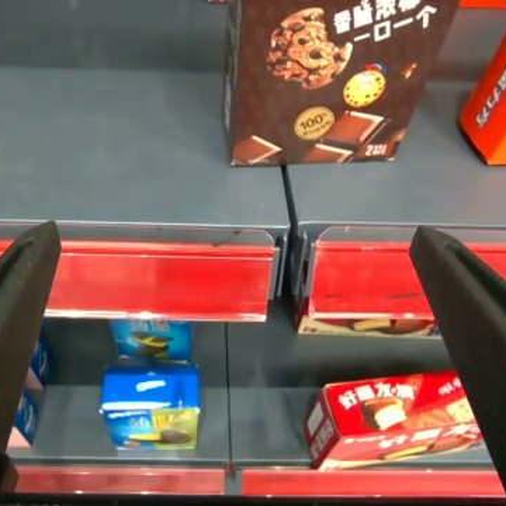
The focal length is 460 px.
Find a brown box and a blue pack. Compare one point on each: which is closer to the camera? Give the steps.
Brown box: pixel (331, 58), depth ≈ 20.3 cm
Blue pack: pixel (149, 394), depth ≈ 46.7 cm
Compare the depths: 20.3 < 46.7
Answer: brown box
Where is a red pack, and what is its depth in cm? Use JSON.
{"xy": [391, 419], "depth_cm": 47.1}
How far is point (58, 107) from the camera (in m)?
0.28
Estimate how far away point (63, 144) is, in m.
0.26
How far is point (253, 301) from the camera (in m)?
0.23
